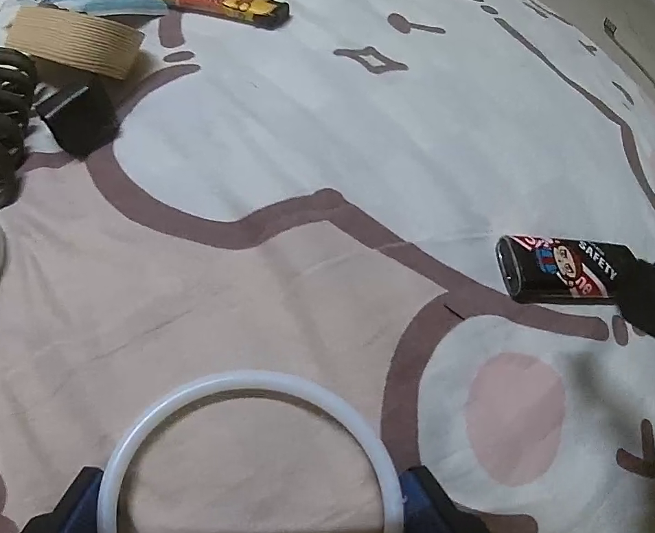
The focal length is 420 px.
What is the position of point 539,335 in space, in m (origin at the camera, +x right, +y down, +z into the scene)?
(0.079, 0.021, 0.142)

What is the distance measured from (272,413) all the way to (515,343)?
0.09m

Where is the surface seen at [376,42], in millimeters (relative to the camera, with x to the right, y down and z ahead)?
(31, -123, 206)

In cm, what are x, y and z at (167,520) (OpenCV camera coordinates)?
(-4.2, 6.7, 9.2)

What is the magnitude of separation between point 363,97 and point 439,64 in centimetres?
6.3

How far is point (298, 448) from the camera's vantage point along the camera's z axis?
108 millimetres

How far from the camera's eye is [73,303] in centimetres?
11.6

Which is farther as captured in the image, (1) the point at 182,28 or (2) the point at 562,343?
(1) the point at 182,28

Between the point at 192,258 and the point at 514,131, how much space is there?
166 millimetres

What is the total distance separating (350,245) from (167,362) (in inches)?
2.73

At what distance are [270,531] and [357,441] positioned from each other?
0.04m

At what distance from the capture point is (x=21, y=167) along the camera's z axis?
0.451 feet

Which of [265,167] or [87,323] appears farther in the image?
[265,167]

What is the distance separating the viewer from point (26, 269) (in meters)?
0.12

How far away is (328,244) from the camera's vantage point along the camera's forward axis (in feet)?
0.46

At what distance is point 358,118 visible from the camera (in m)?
0.17

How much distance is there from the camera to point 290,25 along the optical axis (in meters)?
0.20

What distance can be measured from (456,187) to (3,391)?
180 millimetres

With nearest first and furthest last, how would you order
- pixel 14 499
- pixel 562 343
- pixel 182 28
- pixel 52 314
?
pixel 14 499 → pixel 52 314 → pixel 562 343 → pixel 182 28

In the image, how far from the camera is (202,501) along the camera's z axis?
96mm

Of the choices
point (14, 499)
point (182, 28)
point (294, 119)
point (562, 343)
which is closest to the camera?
point (14, 499)

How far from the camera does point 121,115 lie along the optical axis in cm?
15.6

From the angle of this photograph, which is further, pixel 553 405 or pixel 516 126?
pixel 516 126
